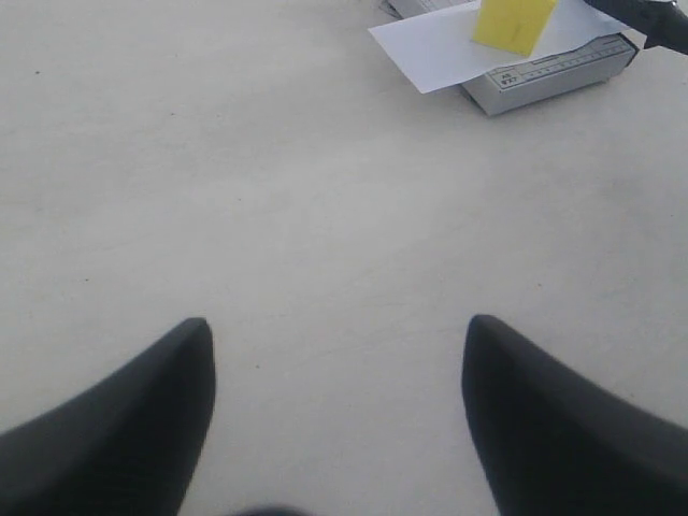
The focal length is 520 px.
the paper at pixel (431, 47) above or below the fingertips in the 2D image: above
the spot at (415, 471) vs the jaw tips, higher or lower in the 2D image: lower
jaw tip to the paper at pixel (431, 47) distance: 445 millimeters
